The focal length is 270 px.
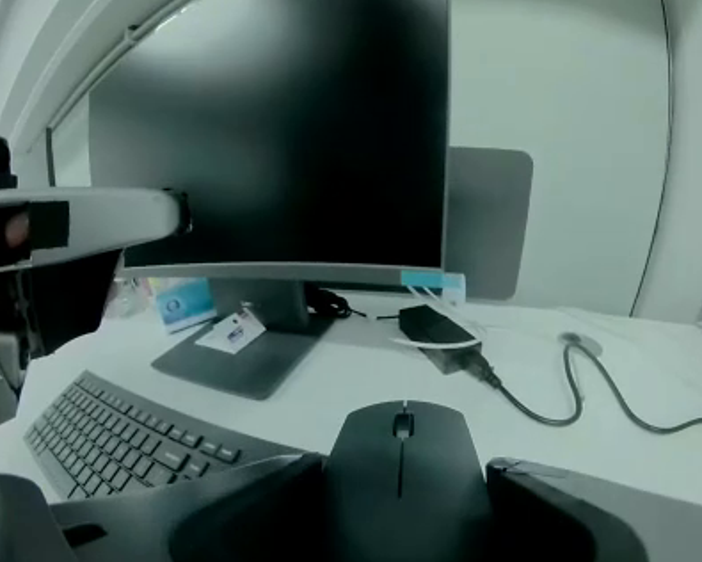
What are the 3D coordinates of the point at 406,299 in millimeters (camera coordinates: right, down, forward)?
(95, 32, 461)

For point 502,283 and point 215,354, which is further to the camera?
point 502,283

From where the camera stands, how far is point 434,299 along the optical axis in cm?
42.4

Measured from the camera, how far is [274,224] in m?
0.24

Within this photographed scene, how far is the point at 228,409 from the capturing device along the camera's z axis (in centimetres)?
24.6

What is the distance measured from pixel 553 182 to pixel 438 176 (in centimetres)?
52.5

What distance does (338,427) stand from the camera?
21.4cm

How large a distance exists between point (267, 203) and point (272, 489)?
0.22 m

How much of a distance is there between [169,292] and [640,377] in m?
0.69

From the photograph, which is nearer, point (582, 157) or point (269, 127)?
point (269, 127)

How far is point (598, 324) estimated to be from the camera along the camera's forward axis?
31.9 centimetres

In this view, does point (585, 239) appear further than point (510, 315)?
Yes

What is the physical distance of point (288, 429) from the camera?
0.712 feet

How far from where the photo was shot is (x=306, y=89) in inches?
7.89

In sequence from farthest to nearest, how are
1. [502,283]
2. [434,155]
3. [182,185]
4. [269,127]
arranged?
[502,283]
[182,185]
[269,127]
[434,155]

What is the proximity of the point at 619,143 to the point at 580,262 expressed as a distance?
305 millimetres

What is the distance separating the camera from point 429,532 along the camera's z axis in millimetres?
61

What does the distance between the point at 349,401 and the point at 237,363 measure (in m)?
0.15

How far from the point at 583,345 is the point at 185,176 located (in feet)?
1.72

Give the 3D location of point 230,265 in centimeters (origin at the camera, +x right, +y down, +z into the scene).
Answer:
(-12.5, -1.7, 27.7)

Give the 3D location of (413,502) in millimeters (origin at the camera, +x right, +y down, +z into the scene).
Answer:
(19, 77, 73)

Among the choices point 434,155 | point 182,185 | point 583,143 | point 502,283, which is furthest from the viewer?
point 583,143

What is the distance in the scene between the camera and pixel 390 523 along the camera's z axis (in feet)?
0.22
